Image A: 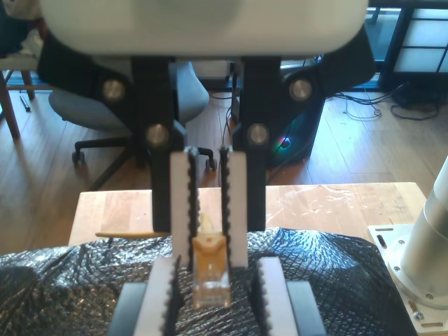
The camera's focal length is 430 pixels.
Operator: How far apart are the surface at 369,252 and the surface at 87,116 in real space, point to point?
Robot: Approximately 3.4 ft.
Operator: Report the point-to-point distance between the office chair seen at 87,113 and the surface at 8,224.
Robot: Approximately 2.0 ft.
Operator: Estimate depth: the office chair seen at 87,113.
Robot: Approximately 4.5 ft.
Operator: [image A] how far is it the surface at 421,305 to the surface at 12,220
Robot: Approximately 5.0 ft.
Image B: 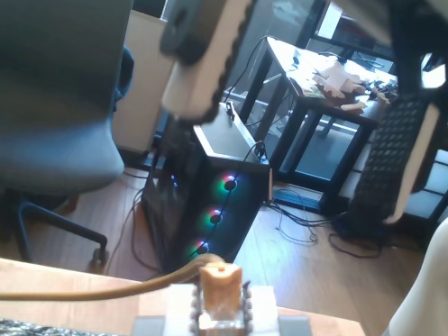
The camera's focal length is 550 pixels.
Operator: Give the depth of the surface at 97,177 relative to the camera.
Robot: Approximately 4.7 ft.
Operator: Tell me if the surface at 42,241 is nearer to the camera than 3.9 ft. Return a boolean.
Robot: False
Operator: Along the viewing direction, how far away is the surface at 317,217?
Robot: Approximately 8.7 ft.
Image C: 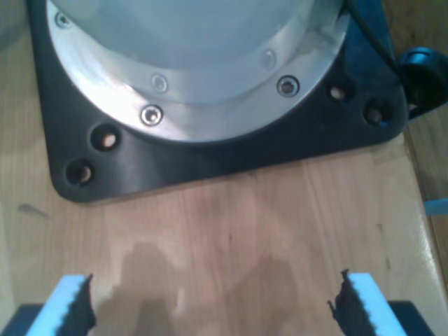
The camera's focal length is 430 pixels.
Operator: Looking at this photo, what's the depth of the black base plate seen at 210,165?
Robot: Approximately 0.6 ft.
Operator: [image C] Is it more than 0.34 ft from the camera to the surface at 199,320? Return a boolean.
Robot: True
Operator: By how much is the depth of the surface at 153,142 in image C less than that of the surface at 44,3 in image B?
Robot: 4.3 ft.
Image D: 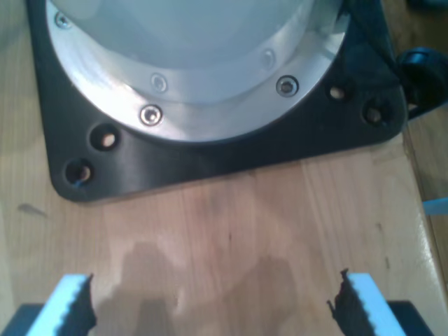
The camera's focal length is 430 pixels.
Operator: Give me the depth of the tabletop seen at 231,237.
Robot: Approximately 0.6 ft.
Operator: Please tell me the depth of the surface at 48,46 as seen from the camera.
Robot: Approximately 0.6 ft.
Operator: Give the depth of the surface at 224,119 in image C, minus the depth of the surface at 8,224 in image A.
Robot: -4.9 ft.
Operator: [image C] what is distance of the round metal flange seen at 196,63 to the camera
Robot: Approximately 0.3 ft.
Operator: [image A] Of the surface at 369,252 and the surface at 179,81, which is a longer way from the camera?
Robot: The surface at 179,81.
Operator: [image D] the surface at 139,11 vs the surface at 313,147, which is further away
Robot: The surface at 313,147.
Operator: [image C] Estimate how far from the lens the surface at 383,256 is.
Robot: Approximately 0.6 ft.
